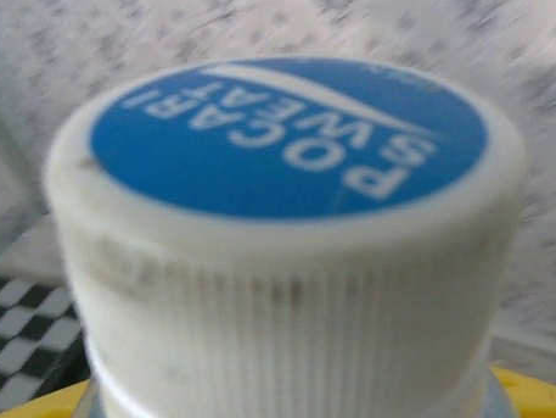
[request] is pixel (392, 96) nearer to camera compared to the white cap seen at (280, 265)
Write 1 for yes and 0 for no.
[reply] 0
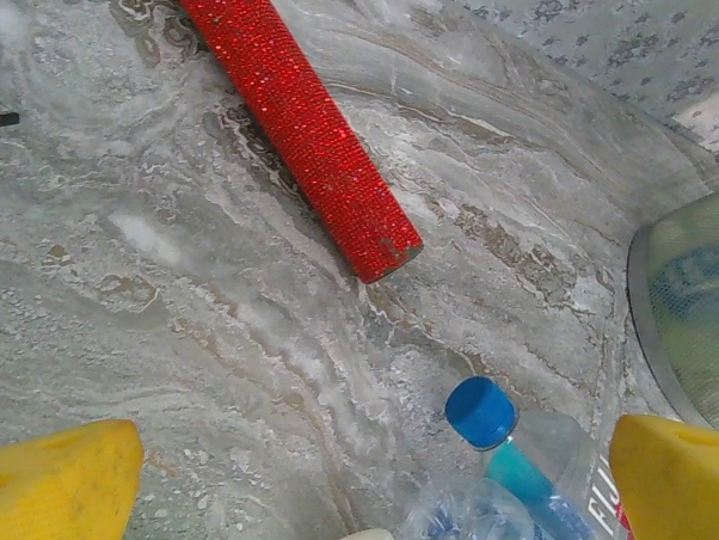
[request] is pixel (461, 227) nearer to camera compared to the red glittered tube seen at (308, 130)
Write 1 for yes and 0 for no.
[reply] 0
